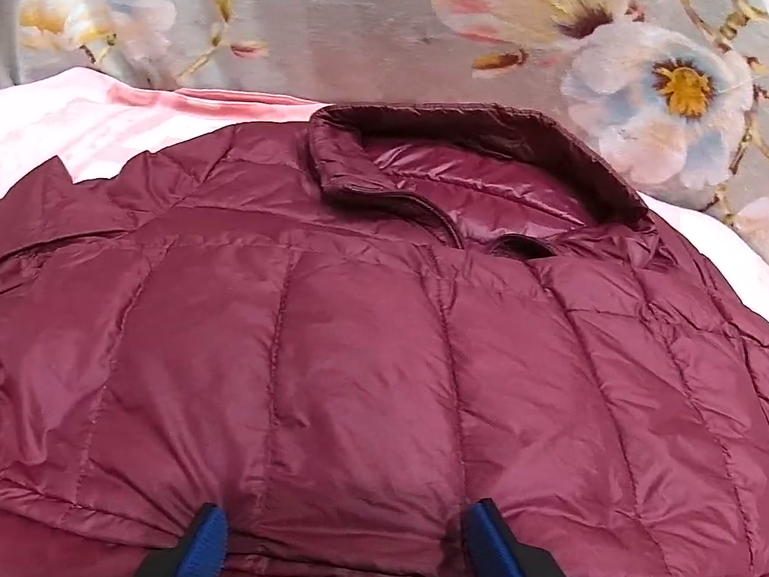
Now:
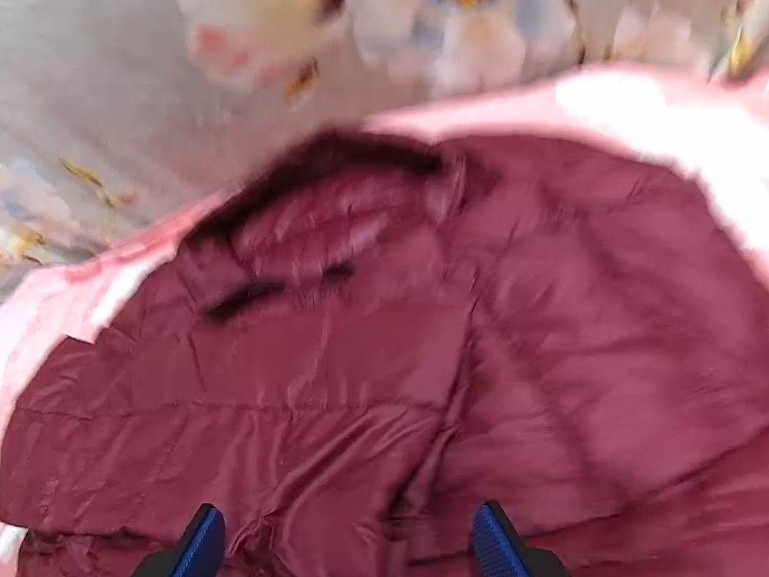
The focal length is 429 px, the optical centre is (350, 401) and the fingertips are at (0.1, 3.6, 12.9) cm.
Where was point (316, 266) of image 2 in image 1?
[483, 227]
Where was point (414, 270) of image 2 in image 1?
[615, 295]
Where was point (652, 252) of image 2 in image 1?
out of view
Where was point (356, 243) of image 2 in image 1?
[533, 232]
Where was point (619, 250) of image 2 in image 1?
[763, 379]
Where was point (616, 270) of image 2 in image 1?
[763, 392]
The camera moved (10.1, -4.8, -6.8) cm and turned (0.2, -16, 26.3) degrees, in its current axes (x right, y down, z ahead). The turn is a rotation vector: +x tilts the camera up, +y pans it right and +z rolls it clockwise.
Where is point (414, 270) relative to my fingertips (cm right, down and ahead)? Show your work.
Match in image 1: (615, 295)
Lens distortion: too large to triangulate
Depth ≈ 20.2 cm
Right of the camera ≈ 3.1 cm
Down from the camera ≈ -6.4 cm
Offset = (right, down, depth) − fingertips = (3.1, -6.4, 20.2) − (0.1, 3.6, 12.9) = (3.0, -10.0, 7.3) cm
Would the fingertips close on that exact spot? no
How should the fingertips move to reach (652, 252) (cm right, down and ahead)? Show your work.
Match in image 1: out of view, so can't triangulate
Depth ≈ 14.3 cm
Right of the camera ≈ 13.1 cm
Down from the camera ≈ -6.5 cm
Offset = (right, down, depth) − fingertips = (13.1, -6.5, 14.3) − (0.1, 3.6, 12.9) = (13.0, -10.1, 1.4) cm
Would the fingertips close on that exact spot? no
